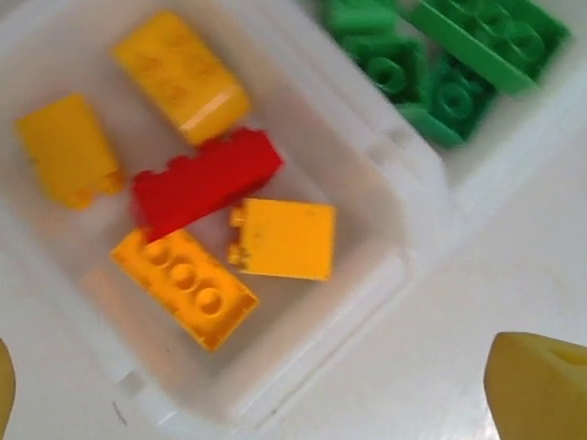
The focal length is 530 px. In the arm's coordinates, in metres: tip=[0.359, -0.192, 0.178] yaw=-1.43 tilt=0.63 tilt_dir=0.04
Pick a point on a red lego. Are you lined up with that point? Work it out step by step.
Red lego: pixel (234, 164)
Going straight down, the gripper lands at: (225, 302)
Gap right in the picture ≈ 0.003 m
Gap up in the picture ≈ 0.057 m
Picture right, in the arm's axes = (cos(yaw), sin(yaw)) = (cos(-1.43), sin(-1.43)) = (0.140, -0.990)
Picture up, in the arm's axes = (-sin(yaw), cos(yaw)) = (0.990, 0.140)
Move = gap right × picture right + gap up × picture up = 0.003 × (0.140, -0.990) + 0.057 × (0.990, 0.140) = (0.057, 0.005) m
Target = tip + move = (0.359, -0.192) + (0.057, 0.005) = (0.416, -0.187) m
Distance to move = √(0.057² + 0.005²) = 0.057 m
Lined up (within 0.02 m)? 0.057 ≥ 0.02, so no
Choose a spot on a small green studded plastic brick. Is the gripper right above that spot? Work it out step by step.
Small green studded plastic brick: pixel (480, 20)
Going straight down, the gripper lands at: (225, 302)
Gap right in the picture ≈ 0.109 m
Gap up in the picture ≈ 0.118 m
Picture right, in the arm's axes = (cos(yaw), sin(yaw)) = (cos(-1.43), sin(-1.43)) = (0.140, -0.990)
Picture up, in the arm's axes = (-sin(yaw), cos(yaw)) = (0.990, 0.140)
Move = gap right × picture right + gap up × picture up = 0.109 × (0.140, -0.990) + 0.118 × (0.990, 0.140) = (0.132, -0.091) m
Target = tip + move = (0.359, -0.192) + (0.132, -0.091) = (0.491, -0.283) m
Distance to move = √(0.132² + (-0.091)²) = 0.160 m
Lined up (within 0.02 m)? 0.160 ≥ 0.02, so no
